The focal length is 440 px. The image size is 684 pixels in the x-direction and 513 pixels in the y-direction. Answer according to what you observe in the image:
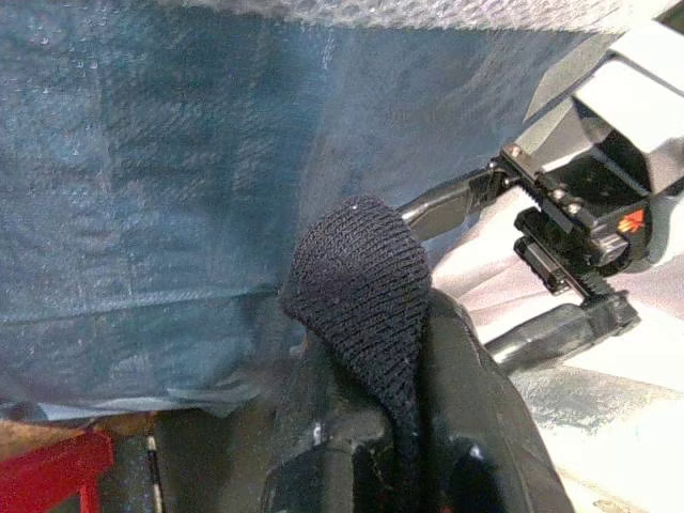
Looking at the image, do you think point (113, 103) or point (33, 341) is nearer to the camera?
point (113, 103)

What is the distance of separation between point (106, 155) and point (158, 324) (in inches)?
6.91

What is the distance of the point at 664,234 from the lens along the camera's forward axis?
16.7cm

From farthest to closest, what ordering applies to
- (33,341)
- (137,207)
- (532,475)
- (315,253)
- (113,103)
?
(33,341) > (137,207) > (113,103) > (315,253) > (532,475)

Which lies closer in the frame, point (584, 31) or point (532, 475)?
point (532, 475)

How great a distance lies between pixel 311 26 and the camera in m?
0.173

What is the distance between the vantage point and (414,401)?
6.4 cm

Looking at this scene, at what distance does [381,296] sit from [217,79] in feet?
0.503

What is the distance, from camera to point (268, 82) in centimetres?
19.7

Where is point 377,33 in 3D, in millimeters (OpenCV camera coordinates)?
(14, -95, 187)

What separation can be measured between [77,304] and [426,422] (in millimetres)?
294

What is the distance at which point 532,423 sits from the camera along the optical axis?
0.064 metres

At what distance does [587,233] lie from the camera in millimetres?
159

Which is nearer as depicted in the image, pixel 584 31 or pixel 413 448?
pixel 413 448

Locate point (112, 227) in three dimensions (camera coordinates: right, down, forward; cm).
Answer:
(-12.8, -1.6, 24.1)

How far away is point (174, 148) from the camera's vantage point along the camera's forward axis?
211mm

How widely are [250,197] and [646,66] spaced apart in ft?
0.643

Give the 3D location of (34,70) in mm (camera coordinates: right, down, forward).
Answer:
(-111, -66, 157)

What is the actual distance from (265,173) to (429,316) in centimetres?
19.3

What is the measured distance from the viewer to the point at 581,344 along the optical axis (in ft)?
0.488

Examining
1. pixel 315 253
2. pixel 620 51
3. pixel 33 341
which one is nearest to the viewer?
pixel 315 253

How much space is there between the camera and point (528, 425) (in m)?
0.063

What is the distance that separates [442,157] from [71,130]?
234 mm
